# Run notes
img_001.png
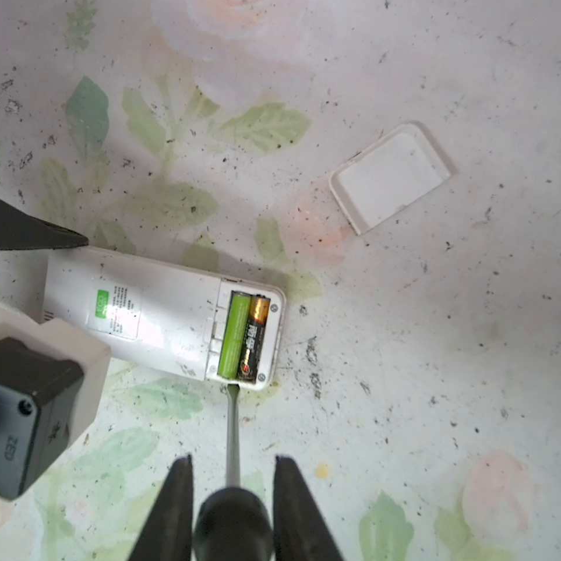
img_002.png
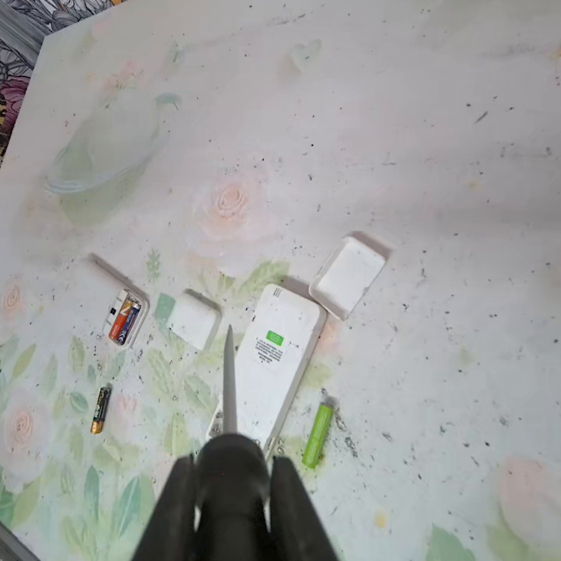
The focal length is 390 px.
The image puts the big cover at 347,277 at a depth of 0.310 meters.
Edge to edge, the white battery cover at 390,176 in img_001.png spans 0.038 meters.
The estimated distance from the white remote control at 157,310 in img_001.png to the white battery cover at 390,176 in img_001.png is 0.146 meters.
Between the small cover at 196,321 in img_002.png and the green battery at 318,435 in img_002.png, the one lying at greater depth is the small cover.
